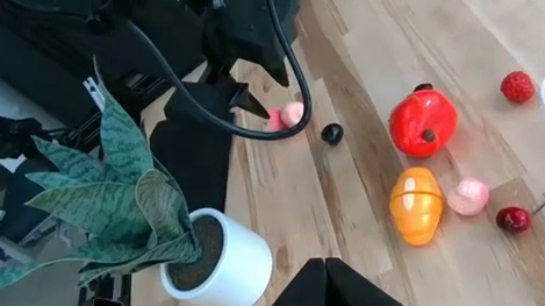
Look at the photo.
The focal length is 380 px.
What does the strawberry @ 517,85 measure across (millimeters)? Roughly is fine. Number only.

29

What's the range from the camera to the cherry @ 513,218 (millimeters)? Roughly is fine. Number only.

286

